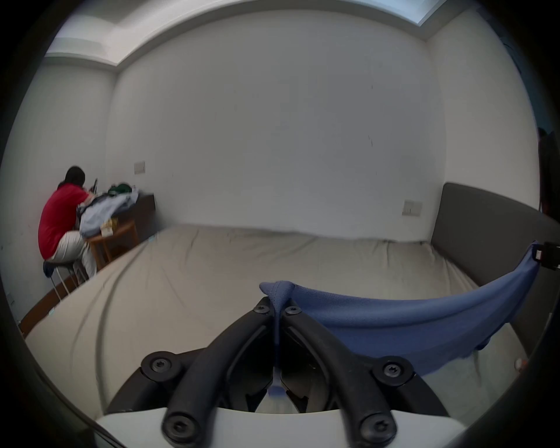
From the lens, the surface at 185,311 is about 42.8 centimetres away.
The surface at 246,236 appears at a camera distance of 101.4 centimetres.
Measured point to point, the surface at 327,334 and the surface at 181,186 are 132.5 centimetres apart.
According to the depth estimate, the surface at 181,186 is 109.1 centimetres from the camera.
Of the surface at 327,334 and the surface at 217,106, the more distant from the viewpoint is the surface at 217,106.
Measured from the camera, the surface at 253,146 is 95.0 centimetres away.
